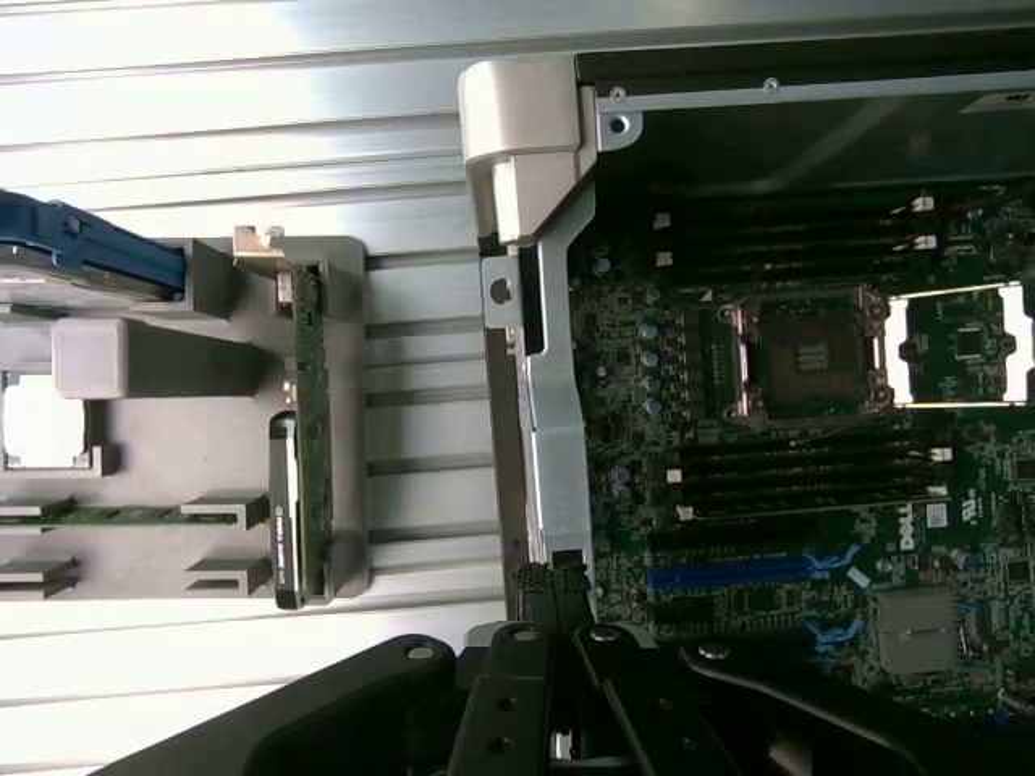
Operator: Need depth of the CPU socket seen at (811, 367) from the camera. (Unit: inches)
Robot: 13.9 in
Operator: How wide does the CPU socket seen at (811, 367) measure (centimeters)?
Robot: 8.3 cm
